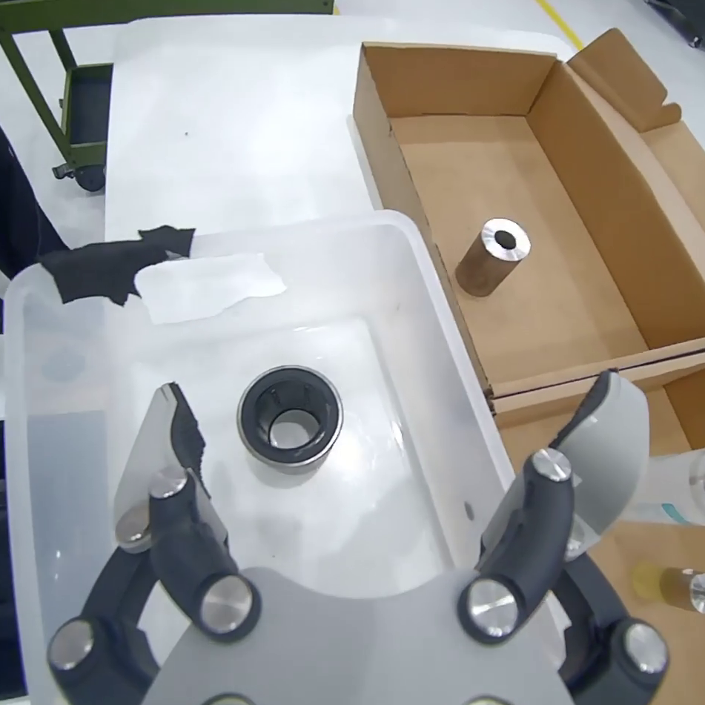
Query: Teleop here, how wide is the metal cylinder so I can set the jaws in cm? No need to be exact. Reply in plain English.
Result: Best guess: 4cm.
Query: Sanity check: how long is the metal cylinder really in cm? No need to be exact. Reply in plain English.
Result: I'd guess 6cm.
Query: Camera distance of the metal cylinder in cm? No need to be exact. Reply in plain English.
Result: That's 25cm.
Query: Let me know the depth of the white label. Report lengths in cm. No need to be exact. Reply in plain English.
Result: Looks like 19cm.
